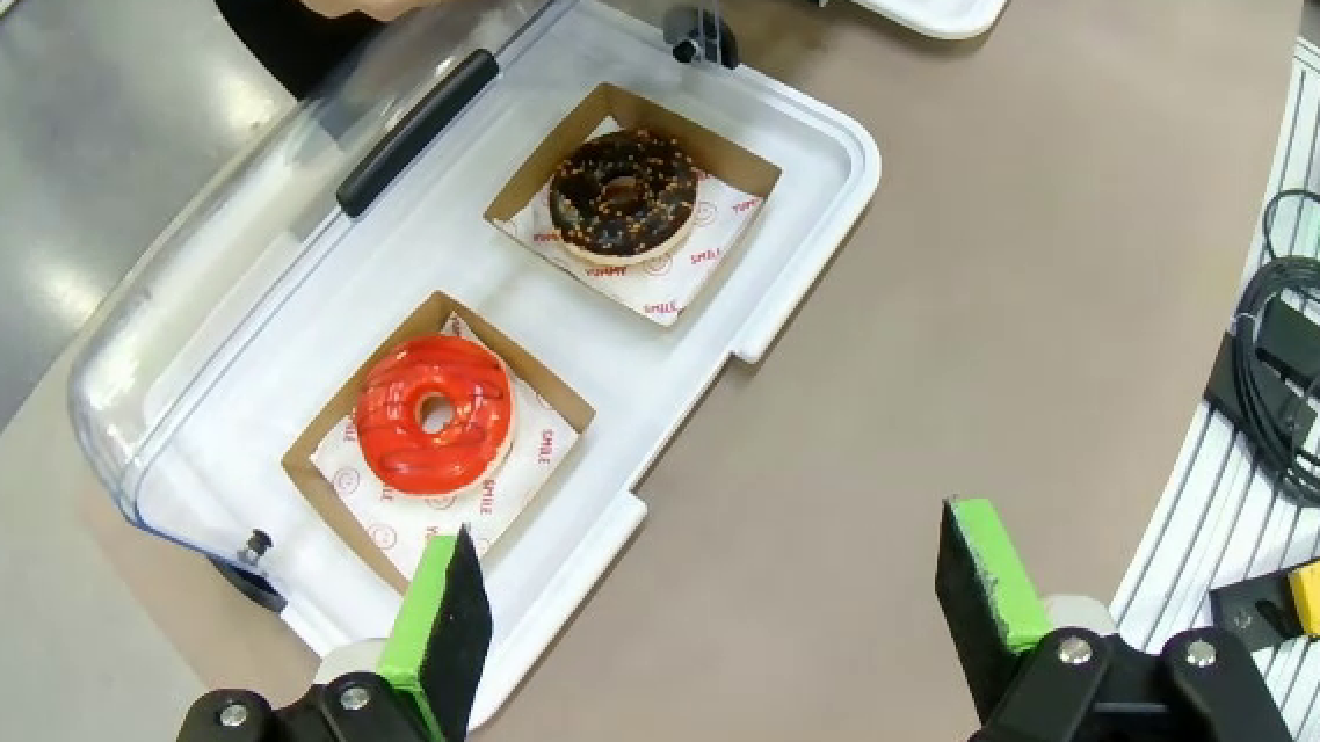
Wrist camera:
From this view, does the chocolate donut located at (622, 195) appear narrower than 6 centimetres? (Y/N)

N

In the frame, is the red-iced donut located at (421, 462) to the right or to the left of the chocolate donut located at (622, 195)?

left

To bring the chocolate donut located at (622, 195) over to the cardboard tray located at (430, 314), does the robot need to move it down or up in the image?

down

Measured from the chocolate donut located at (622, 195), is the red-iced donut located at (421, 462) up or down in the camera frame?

down

